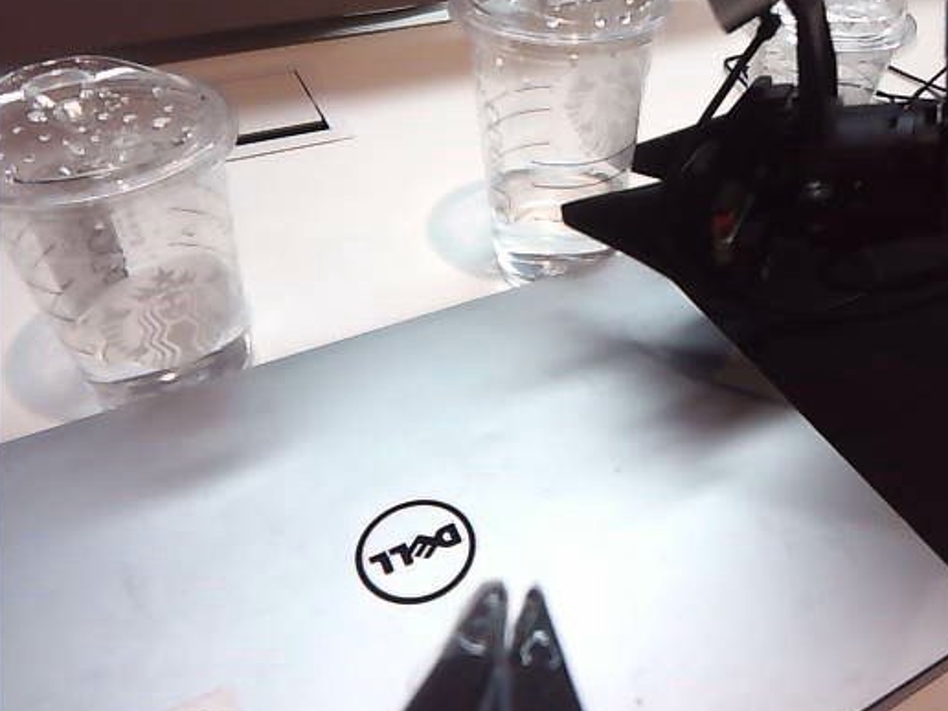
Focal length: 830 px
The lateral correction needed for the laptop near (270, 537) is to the left.
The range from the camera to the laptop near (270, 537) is 29 cm.
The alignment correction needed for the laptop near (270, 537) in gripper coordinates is 10 cm left and 14 cm down.
